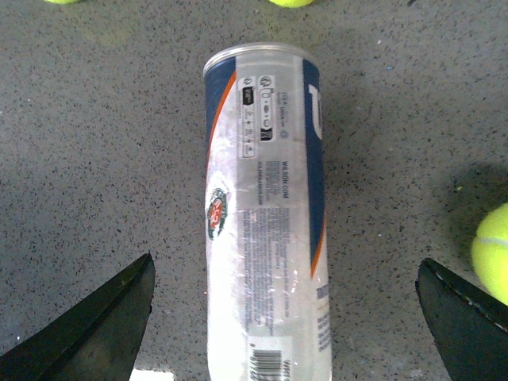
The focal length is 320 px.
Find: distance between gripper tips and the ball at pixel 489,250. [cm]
14.3

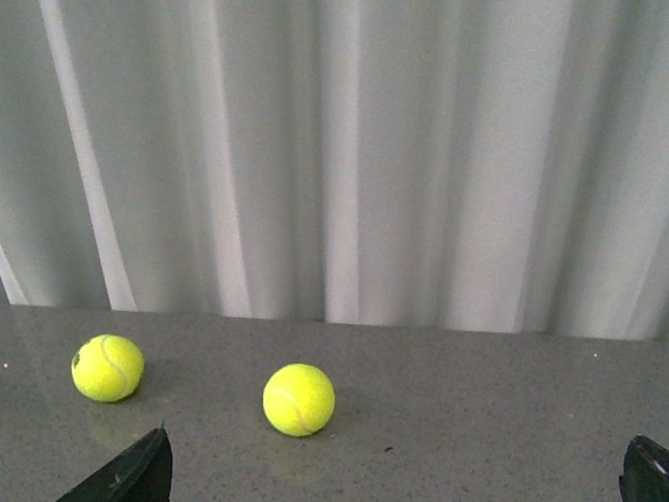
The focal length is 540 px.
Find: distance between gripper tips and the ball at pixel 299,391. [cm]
40.1

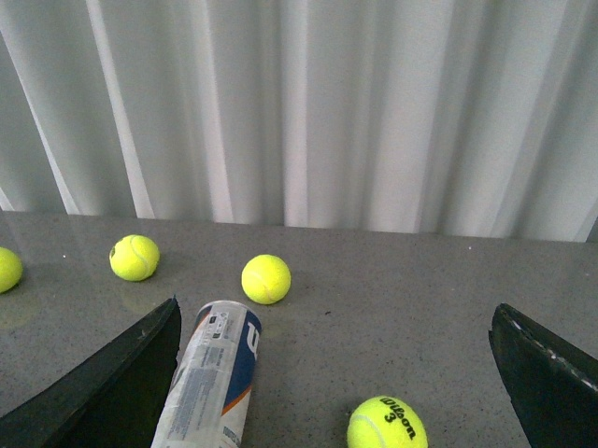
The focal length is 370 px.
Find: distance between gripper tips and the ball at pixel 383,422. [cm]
25.6

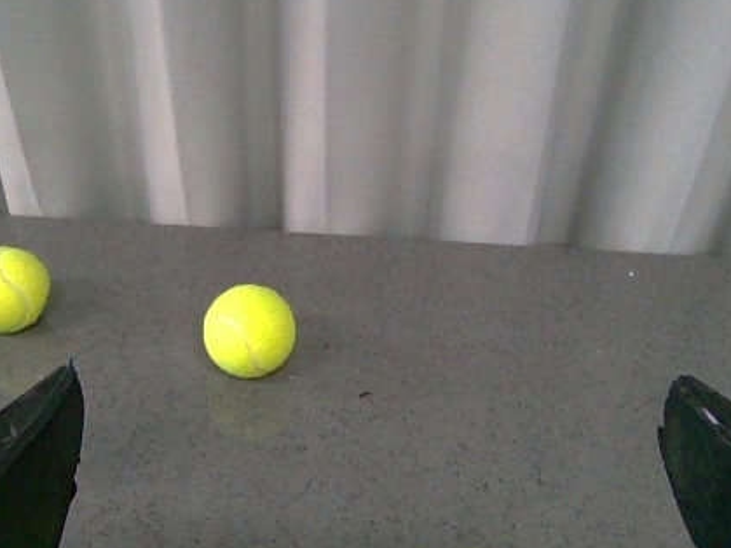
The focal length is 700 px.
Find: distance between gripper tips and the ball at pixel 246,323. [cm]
40.1

